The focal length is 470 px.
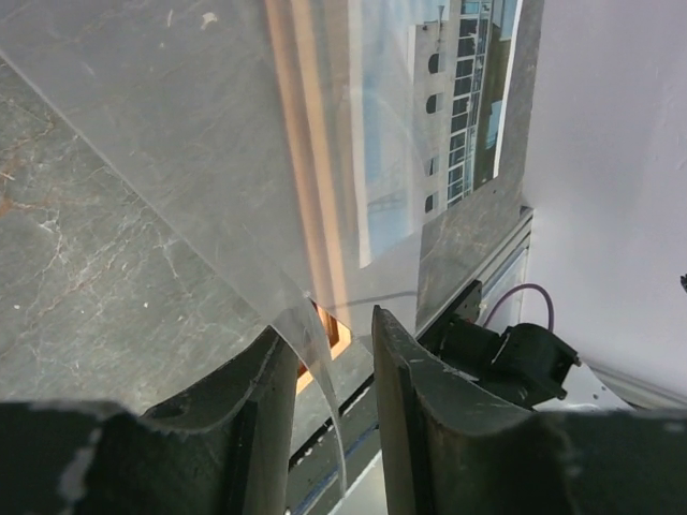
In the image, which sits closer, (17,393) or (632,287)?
(17,393)

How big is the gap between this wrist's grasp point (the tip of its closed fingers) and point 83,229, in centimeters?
14.3

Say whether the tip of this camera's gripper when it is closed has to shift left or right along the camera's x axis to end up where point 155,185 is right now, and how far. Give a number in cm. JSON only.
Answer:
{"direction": "left", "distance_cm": 9.5}

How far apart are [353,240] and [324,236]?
0.04 metres

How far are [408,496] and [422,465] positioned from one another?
15 millimetres

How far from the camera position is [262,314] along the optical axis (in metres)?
0.33

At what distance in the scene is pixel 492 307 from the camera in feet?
2.41

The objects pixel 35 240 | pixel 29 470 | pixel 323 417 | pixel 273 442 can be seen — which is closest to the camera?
pixel 29 470

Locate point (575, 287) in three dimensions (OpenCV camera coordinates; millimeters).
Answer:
(399, 51, 796)

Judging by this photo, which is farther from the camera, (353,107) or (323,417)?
(323,417)

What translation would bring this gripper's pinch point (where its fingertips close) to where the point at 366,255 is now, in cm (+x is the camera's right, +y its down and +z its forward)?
(2.3, -2.0, 26.5)

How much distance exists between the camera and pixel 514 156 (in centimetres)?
64.5

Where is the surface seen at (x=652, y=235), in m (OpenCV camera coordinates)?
(0.453, -0.032, 0.679)

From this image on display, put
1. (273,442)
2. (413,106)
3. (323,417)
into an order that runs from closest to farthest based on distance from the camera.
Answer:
1. (273,442)
2. (413,106)
3. (323,417)

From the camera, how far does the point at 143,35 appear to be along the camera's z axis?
21.5 cm

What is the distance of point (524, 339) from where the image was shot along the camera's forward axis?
1.723 ft

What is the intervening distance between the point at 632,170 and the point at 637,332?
0.28m

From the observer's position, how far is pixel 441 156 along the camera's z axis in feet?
1.53

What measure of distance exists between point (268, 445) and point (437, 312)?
0.53 metres

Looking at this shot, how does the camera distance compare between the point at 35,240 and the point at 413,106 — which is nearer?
the point at 35,240

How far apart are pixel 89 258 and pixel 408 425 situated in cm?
20.2

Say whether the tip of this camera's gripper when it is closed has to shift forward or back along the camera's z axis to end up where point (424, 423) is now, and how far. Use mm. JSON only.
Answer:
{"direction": "back", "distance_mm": 83}

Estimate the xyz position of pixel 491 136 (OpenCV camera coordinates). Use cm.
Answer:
(17.5, -14.3, 55.1)

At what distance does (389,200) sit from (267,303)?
5.96 inches

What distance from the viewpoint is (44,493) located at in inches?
1.16

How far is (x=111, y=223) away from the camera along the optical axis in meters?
0.23

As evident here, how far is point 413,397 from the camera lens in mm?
80
